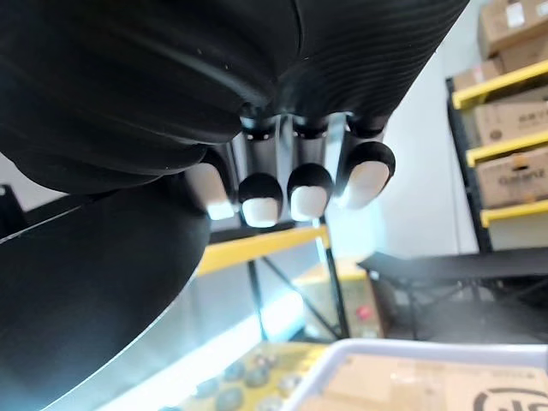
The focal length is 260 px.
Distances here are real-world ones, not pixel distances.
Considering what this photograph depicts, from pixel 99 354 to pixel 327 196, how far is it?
100 millimetres

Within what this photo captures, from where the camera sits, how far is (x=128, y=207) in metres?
0.09

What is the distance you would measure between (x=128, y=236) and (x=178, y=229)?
0.061 feet

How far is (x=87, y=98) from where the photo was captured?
0.05 metres

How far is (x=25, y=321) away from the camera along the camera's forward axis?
0.07 metres

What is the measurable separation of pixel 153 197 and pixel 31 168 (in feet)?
0.12

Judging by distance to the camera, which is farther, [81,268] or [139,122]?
[81,268]

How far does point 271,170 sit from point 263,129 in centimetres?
1.9

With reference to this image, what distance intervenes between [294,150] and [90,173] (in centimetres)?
7.5

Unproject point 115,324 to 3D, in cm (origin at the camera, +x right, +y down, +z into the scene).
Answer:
(-4.8, 3.5, 8.1)

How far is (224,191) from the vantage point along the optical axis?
107 mm

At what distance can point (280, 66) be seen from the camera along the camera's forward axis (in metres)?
0.06

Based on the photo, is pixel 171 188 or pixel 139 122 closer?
pixel 139 122

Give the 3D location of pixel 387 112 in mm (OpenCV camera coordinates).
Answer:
(40, -35, 87)

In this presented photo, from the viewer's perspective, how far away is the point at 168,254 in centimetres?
9.4

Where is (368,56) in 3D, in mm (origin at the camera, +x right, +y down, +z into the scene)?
(25, -39, 63)

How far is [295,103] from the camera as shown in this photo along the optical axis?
0.279 feet

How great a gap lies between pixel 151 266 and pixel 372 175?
9.1 centimetres

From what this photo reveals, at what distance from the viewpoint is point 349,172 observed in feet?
0.35

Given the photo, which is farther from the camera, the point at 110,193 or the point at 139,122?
the point at 110,193

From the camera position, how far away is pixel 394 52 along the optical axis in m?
0.06
